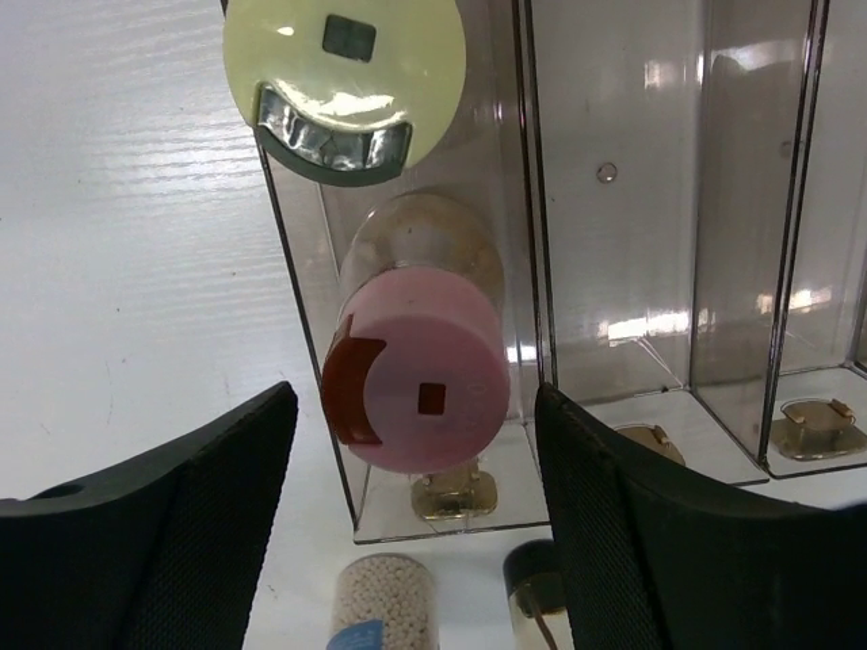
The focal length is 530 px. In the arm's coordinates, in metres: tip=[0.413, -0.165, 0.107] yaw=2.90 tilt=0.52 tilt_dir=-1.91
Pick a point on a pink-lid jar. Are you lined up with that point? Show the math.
Pink-lid jar: at (421, 387)
Where the gripper would land: (411, 389)
Gap right in the image ~ 0.003 m
Gap up in the image ~ 0.009 m
Image right, in the arm's axes = (cos(yaw), sin(yaw)) = (cos(2.90), sin(2.90)) = (-0.971, 0.239)
Image up, in the arm's axes = (-sin(yaw), cos(yaw)) = (-0.239, -0.971)
Move = gap right * image right + gap up * image up = 0.003 * (-0.971, 0.239) + 0.009 * (-0.239, -0.971) = (-0.005, -0.008) m
Target = tip + move = (0.413, -0.165) + (-0.005, -0.008) = (0.408, -0.173) m
Distance to move = sqrt((-0.005)**2 + (-0.008)**2) = 0.009 m
Lined up (within 0.02 m)? 0.009 < 0.02, so yes
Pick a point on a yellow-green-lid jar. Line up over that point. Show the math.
Yellow-green-lid jar: at (344, 83)
Where the gripper would land: (411, 389)
Gap right in the image ~ -0.013 m
Gap up in the image ~ 0.076 m
Image right, in the arm's axes = (cos(yaw), sin(yaw)) = (cos(2.90), sin(2.90)) = (-0.971, 0.239)
Image up, in the arm's axes = (-sin(yaw), cos(yaw)) = (-0.239, -0.971)
Move = gap right * image right + gap up * image up = -0.013 * (-0.971, 0.239) + 0.076 * (-0.239, -0.971) = (-0.006, -0.077) m
Target = tip + move = (0.413, -0.165) + (-0.006, -0.077) = (0.407, -0.242) m
Distance to move = sqrt((-0.006)**2 + (-0.077)**2) = 0.077 m
Lined up to begin with (within 0.02 m)? 0.077 >= 0.02, so no
